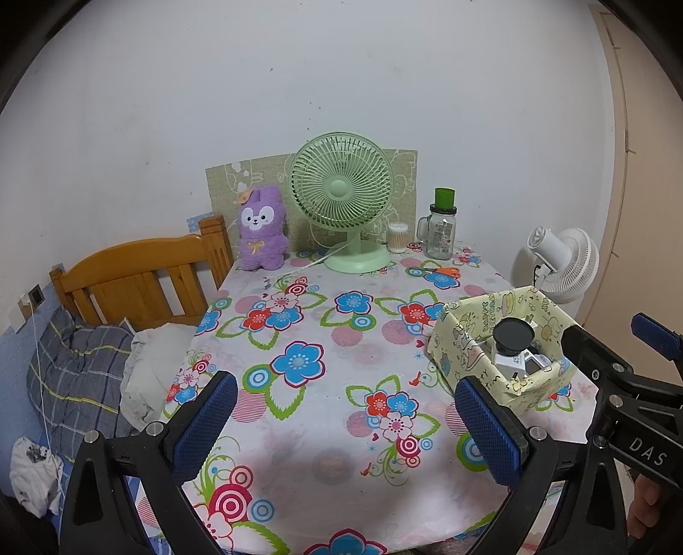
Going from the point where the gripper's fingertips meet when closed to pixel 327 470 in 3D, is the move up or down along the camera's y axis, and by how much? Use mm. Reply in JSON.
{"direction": "down", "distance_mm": 156}

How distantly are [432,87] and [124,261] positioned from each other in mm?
1100

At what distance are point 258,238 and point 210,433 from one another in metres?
0.599

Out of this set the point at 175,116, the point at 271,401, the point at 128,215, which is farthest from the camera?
the point at 128,215

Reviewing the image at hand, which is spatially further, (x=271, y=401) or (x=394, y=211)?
(x=394, y=211)

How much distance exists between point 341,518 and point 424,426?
14.8 cm

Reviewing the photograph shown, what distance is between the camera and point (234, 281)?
626 mm

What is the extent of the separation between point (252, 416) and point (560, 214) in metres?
1.201

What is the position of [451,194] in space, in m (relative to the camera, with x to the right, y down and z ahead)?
(0.266, -0.256, 0.578)

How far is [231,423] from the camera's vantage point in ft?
0.970

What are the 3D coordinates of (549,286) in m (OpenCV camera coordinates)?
(0.703, -0.041, 0.697)

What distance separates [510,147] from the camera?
0.622 metres

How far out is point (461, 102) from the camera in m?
0.547

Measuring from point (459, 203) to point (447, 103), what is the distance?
0.321m

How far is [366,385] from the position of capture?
348 millimetres

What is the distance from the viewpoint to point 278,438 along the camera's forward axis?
281 mm

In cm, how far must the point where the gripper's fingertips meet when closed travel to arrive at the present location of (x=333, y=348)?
28.7

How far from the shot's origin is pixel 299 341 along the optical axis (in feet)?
1.414

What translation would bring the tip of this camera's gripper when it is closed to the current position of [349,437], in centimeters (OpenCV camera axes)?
(0.7, 13.0, 15.1)

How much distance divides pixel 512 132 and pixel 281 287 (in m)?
0.857

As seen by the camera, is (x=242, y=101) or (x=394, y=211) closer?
(x=242, y=101)

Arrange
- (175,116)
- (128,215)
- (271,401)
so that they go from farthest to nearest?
1. (128,215)
2. (175,116)
3. (271,401)

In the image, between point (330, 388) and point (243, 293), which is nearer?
point (330, 388)

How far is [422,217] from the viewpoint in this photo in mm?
742

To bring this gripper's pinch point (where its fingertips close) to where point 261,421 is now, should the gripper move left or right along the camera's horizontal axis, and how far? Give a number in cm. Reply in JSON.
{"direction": "left", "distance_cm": 10.8}

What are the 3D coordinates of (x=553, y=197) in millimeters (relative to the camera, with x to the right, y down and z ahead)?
(810, -387, 717)

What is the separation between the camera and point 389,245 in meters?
0.715
